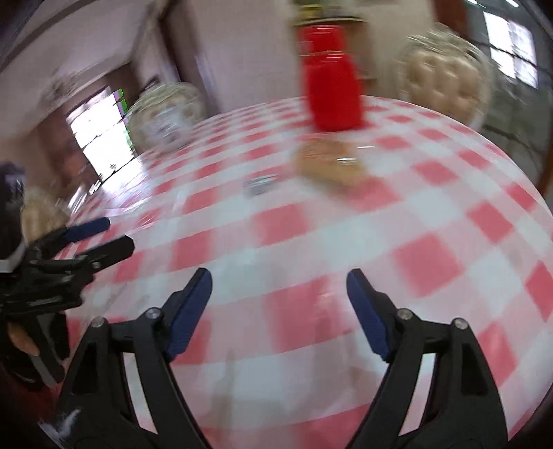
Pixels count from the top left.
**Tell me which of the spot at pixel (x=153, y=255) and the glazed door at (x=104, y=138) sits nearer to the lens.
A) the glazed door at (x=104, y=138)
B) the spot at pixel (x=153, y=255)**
B

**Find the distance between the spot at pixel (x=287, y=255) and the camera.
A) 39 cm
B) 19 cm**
B

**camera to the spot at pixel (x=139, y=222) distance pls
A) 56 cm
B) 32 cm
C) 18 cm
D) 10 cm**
B

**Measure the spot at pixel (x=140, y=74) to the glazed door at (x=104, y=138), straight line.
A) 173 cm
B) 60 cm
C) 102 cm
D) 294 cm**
A

